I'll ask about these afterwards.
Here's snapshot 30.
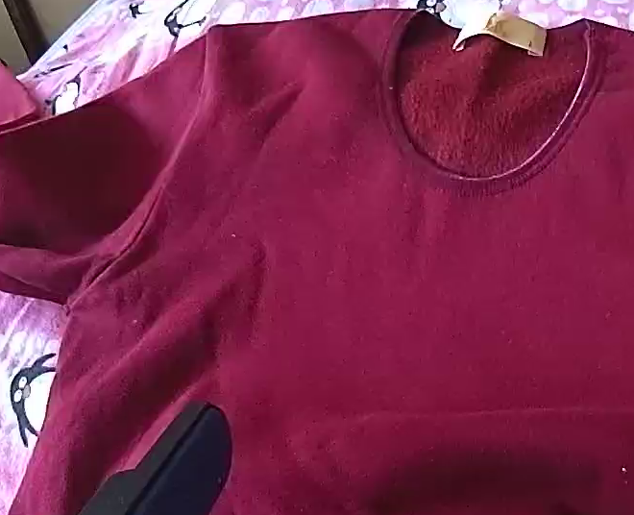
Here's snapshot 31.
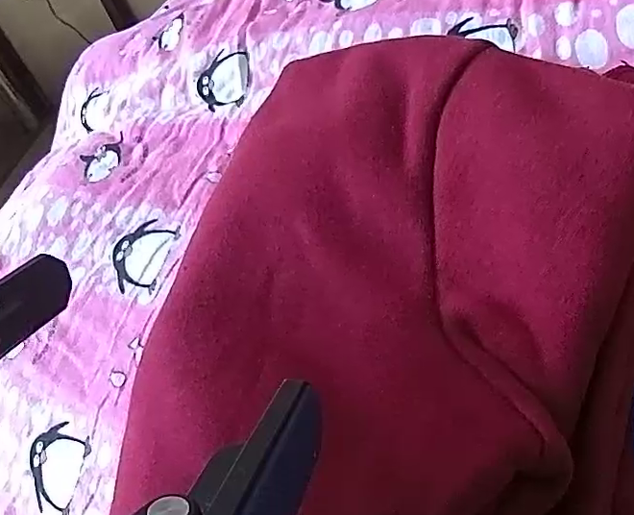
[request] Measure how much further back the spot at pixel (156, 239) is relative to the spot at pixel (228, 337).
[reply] 6.4 inches
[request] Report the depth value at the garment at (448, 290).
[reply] 7.0 inches
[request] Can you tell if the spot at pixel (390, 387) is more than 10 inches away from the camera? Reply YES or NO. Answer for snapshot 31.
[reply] NO
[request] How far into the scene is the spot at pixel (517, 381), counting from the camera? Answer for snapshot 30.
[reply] 8.3 inches
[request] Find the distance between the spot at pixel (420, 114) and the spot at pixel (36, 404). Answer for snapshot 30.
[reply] 10.0 inches
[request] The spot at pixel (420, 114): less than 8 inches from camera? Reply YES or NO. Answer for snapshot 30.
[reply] NO
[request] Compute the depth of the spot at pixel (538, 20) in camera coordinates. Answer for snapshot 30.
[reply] 11.6 inches
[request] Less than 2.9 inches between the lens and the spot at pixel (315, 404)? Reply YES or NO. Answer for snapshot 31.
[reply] NO
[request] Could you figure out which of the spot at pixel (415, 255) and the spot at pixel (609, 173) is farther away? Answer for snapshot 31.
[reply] The spot at pixel (415, 255)
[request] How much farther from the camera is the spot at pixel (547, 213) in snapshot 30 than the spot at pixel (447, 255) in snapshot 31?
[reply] 1.9 inches
